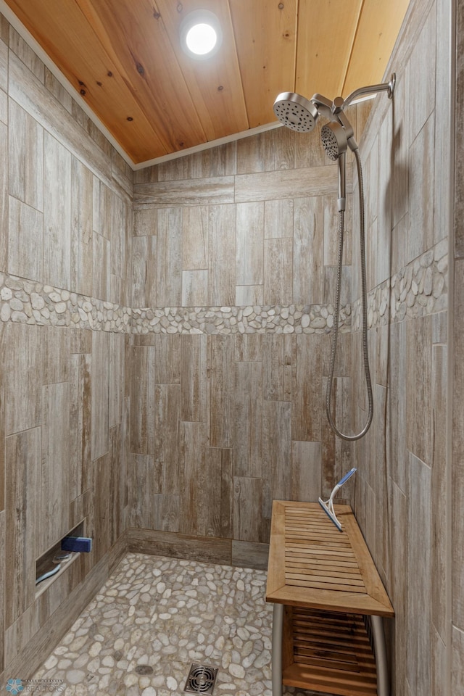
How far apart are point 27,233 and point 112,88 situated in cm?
77

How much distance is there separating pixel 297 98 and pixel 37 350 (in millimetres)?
1250

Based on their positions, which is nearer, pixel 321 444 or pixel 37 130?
pixel 37 130

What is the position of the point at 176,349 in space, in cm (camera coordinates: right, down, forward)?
(-32, 1, 202)

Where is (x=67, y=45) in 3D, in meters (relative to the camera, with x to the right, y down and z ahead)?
(-0.60, -1.10, 1.28)

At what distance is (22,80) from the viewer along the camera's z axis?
121 cm

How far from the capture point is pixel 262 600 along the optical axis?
168 cm

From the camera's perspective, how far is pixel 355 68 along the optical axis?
1.53 m

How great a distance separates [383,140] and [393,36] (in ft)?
1.58

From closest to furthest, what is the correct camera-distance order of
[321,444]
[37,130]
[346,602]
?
[346,602], [37,130], [321,444]

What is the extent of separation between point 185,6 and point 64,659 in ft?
7.82

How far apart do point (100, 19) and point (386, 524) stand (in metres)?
1.94

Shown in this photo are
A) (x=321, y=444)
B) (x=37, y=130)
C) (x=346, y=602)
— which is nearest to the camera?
(x=346, y=602)

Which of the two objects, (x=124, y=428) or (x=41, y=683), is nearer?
(x=41, y=683)

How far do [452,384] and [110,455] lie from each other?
1657 millimetres

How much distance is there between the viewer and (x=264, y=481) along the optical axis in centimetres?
189

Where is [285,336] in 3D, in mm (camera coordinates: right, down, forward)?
(284, -60, 1876)

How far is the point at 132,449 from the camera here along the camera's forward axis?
81.6 inches

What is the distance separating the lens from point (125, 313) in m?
2.02

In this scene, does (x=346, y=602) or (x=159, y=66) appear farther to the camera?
(x=159, y=66)

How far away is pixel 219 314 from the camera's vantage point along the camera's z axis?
6.42ft

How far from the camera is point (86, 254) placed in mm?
1638

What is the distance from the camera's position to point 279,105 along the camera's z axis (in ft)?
3.78
